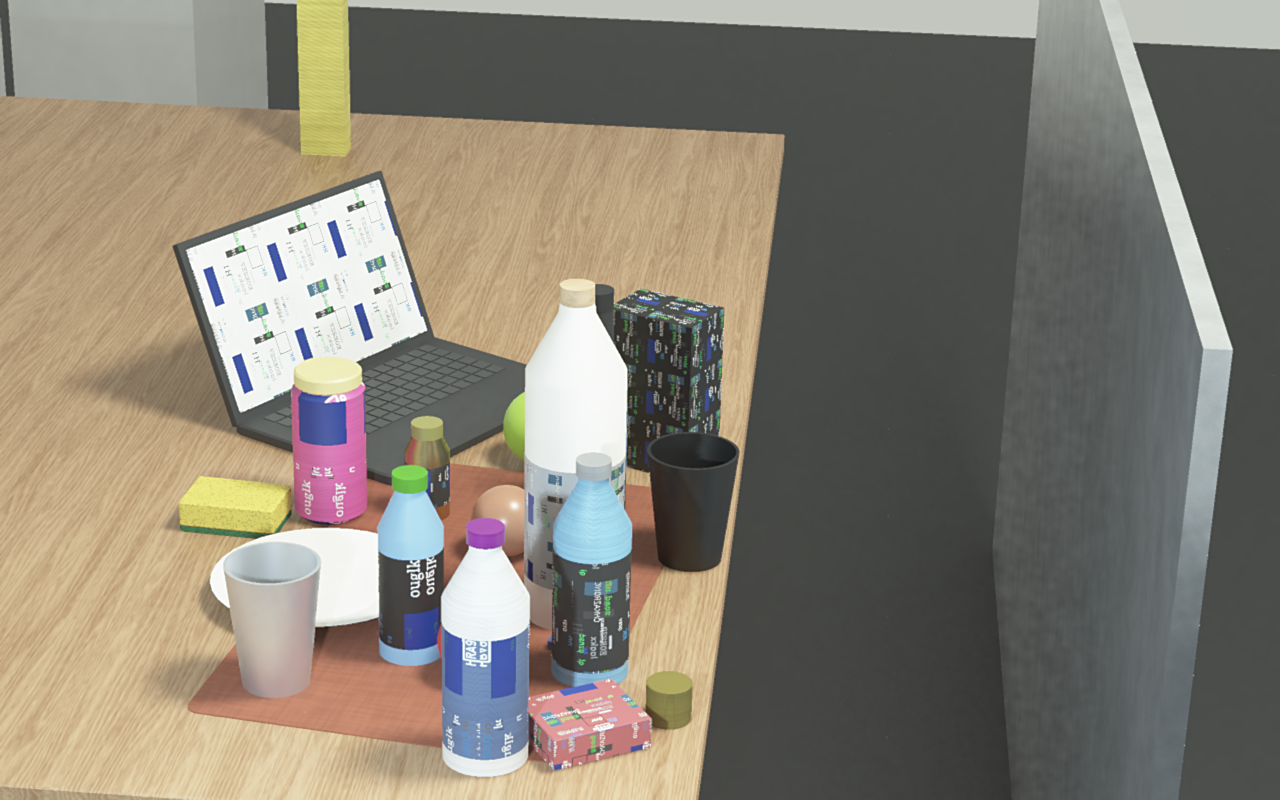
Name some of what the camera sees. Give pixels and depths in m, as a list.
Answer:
- cup (273, 614): 2.127 m
- bottle (432, 458): 2.461 m

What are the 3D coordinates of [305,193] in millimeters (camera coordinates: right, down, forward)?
(-439, -271, 3395)

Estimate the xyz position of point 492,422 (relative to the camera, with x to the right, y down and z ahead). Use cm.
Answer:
(-15.3, 2.3, 268.2)

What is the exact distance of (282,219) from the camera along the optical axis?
274.7 centimetres

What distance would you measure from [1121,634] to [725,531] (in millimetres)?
403

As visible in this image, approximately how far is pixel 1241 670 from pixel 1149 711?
1687 mm

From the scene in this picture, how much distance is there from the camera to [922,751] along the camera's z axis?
3370 millimetres

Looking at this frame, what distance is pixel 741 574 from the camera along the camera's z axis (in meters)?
3.83

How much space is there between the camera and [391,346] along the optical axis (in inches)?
112.13

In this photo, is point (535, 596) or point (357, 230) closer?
point (535, 596)

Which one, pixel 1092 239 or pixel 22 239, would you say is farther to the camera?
pixel 22 239

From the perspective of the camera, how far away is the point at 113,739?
2.10m

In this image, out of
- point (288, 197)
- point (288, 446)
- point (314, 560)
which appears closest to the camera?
point (314, 560)

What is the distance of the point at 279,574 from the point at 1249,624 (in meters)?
1.94

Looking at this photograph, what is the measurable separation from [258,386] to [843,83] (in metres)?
3.77

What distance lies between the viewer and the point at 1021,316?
11.761ft

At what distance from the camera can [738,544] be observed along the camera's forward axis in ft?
12.87

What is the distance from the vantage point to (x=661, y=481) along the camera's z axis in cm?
236.7
